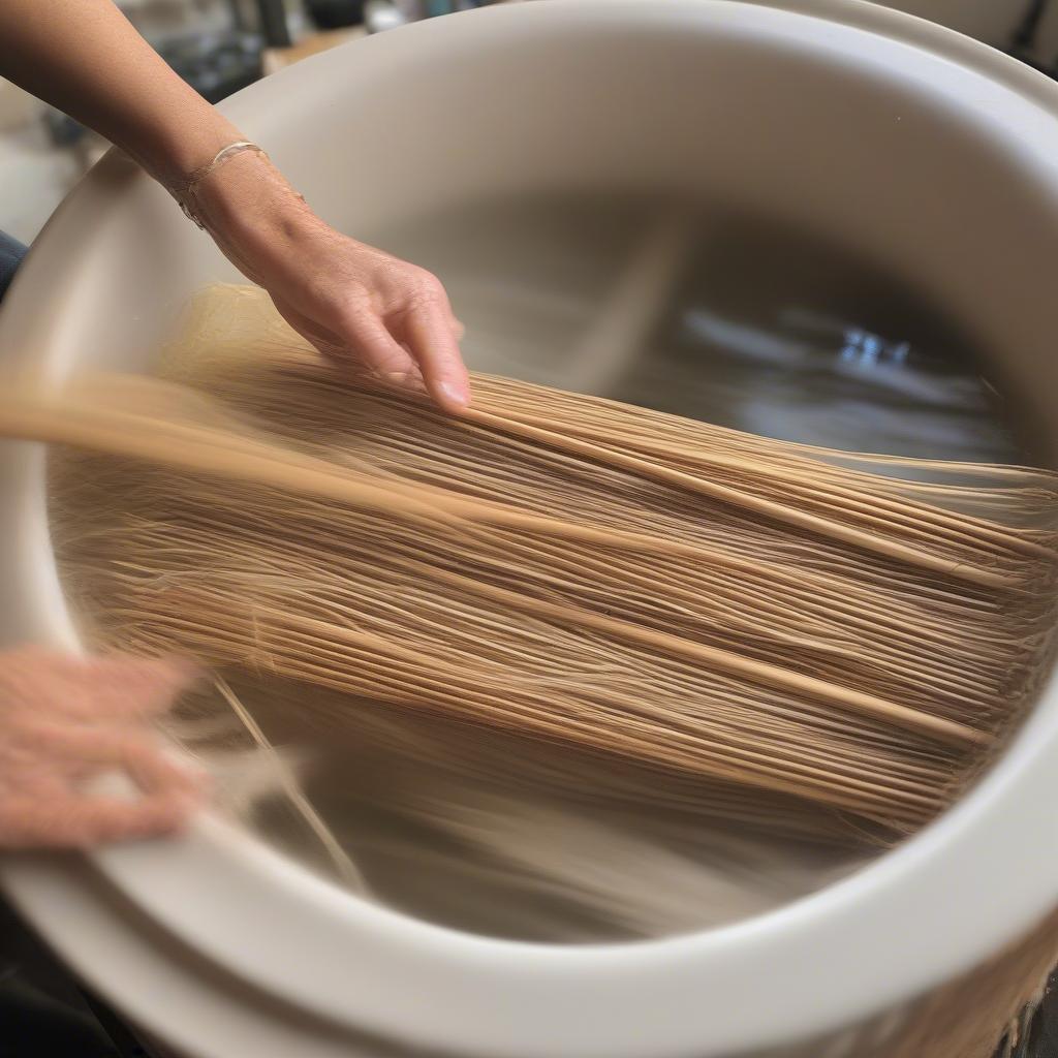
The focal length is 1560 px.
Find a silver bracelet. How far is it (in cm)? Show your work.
Position in the image: (205, 172)
Opposite edges: (177, 205), (248, 139)
Apparent size = √((248 - 177)² + (205 - 139)²) = 97 px
Actual size ≈ 5.8 cm
Depth = focal length · actual size / apparent size = 1560 · 5.8 / 97 = 93.3 cm
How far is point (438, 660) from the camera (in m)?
0.85
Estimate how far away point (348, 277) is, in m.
0.93
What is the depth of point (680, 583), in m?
0.85
